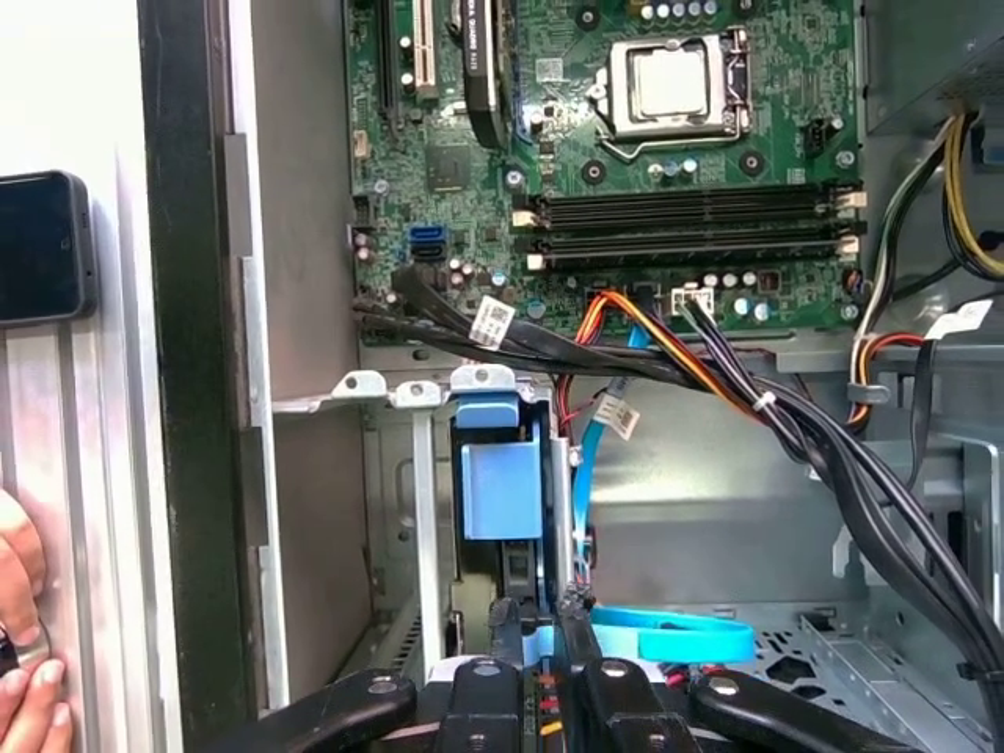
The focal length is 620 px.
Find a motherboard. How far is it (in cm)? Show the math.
Pixel: (556, 152)
Opposite edges: (353, 167), (858, 167)
Size in the image = 858 - 353 = 505 px
Actual size ≈ 24.5 cm
Distance from the camera = focal length * actual size / size in the image = 620 * 24.5 / 505 = 30.1 cm
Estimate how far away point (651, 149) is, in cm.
29.9
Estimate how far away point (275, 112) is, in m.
0.223
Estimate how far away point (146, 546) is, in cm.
34.4
